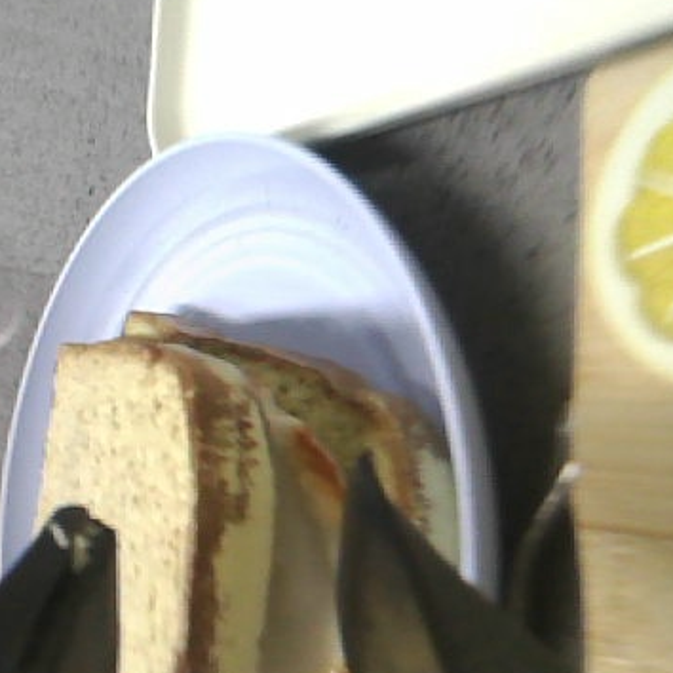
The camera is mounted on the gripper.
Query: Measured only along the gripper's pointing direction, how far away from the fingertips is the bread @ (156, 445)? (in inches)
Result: About 2.9in
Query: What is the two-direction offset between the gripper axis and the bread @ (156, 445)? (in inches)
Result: 0.5in left, 0.9in down
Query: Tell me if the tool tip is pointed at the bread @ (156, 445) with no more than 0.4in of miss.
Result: No
